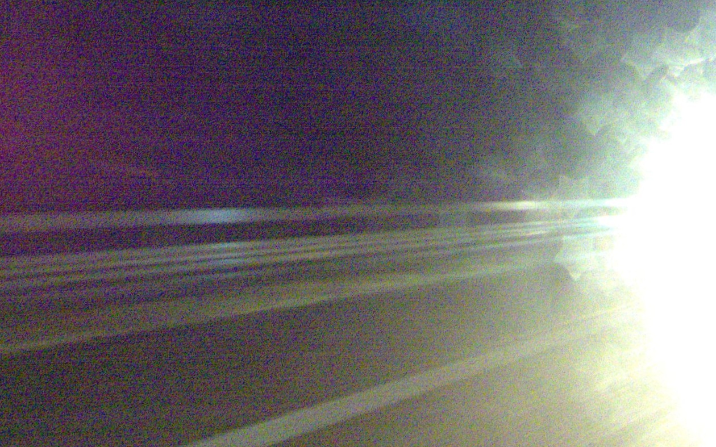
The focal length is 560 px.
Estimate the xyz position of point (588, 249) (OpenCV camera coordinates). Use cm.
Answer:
(502, 55, 1202)

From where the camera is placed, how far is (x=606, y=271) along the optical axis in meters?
9.45

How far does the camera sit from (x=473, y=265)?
9.43m

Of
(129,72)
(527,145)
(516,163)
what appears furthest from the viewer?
(527,145)

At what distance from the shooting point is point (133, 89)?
13.3 metres

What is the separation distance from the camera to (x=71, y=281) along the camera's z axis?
6108mm

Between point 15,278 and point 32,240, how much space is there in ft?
15.5

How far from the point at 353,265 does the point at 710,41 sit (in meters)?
27.9

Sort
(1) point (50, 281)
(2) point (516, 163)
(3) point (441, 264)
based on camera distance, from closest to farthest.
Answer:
(1) point (50, 281) < (3) point (441, 264) < (2) point (516, 163)

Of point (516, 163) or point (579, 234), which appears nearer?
point (579, 234)

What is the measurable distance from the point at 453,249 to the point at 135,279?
528 centimetres

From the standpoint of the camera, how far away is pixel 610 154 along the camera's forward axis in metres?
22.8

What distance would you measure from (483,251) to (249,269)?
5.19 metres

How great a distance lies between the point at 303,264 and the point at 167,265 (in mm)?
2089

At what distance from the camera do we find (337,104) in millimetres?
14146

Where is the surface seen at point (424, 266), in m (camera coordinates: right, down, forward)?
(1.11, 0.67, 9.30)

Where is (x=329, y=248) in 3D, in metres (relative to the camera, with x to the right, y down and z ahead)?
(-0.39, 0.34, 8.12)

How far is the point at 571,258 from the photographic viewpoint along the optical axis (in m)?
11.2

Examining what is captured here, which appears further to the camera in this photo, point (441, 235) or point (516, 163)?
point (516, 163)

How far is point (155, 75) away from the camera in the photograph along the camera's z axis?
487 inches

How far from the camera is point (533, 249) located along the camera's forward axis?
11499mm

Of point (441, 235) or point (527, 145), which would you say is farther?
point (527, 145)

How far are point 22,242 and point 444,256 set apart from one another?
7014mm
